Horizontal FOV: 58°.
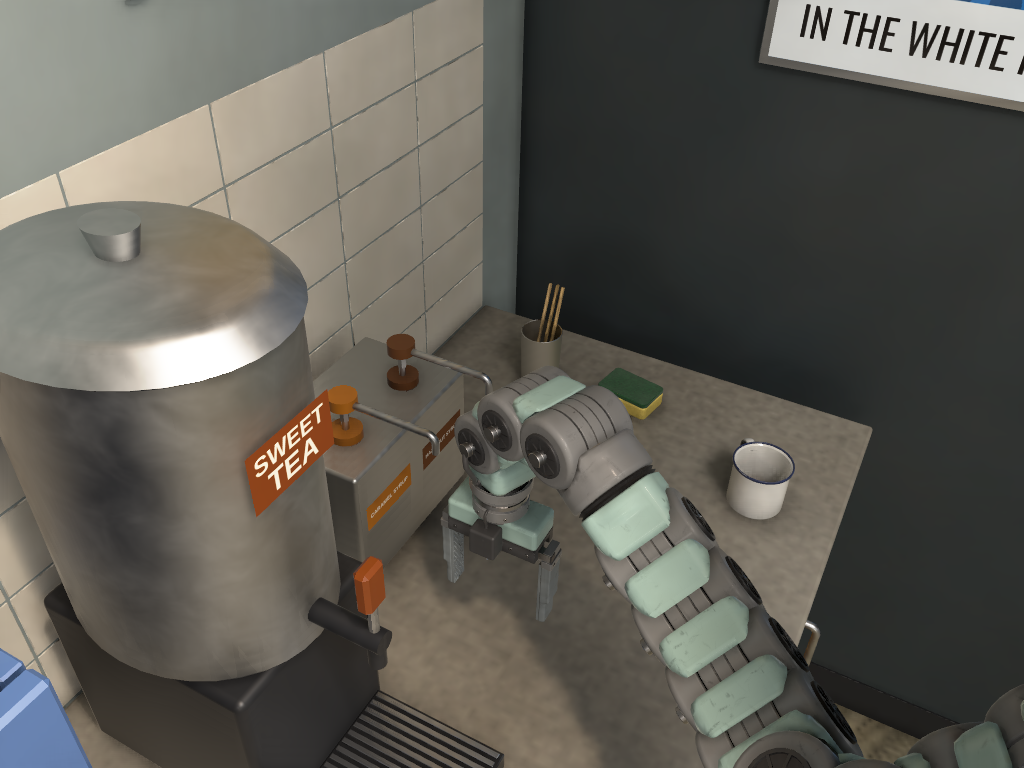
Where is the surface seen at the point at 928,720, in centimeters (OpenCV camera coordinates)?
(90.5, 73.1, 199.8)

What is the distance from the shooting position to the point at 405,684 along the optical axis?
3.667 feet

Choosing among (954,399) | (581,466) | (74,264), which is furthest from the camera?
(954,399)

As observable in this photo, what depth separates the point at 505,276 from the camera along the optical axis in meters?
1.836

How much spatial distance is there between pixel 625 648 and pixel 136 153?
2.649 feet

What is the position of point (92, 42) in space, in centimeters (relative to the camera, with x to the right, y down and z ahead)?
(-38.5, -31.3, 84.3)

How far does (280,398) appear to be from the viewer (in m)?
0.702

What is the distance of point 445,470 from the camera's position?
52.69 inches

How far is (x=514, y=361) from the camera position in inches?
64.63

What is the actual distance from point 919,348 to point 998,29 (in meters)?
0.523

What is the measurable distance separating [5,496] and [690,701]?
26.96 inches

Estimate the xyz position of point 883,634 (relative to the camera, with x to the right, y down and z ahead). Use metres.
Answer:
(0.781, 0.527, 1.933)

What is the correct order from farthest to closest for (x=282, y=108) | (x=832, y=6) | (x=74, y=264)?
(x=832, y=6), (x=282, y=108), (x=74, y=264)

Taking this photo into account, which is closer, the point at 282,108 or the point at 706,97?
the point at 282,108

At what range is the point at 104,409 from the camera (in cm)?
64.0

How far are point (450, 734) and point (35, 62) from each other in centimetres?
79.3

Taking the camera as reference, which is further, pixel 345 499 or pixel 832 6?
pixel 832 6

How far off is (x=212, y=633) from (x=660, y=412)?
2.999 ft

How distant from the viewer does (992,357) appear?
1.498 meters

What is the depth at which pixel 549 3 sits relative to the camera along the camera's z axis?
5.031 ft

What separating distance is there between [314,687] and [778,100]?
109.7 cm

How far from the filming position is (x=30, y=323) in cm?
63.9

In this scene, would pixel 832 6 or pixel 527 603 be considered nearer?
pixel 527 603
